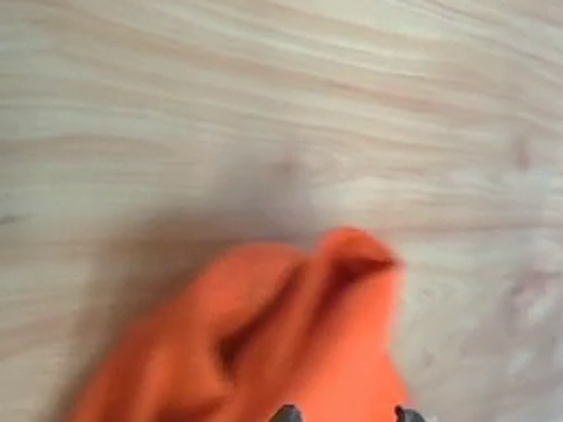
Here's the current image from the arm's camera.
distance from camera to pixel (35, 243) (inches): 6.9
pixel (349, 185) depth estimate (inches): 10.1
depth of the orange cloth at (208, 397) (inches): 7.9
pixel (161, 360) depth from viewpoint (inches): 7.6
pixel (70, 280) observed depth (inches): 7.3
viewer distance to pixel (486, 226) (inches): 13.1
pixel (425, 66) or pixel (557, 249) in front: pixel (425, 66)
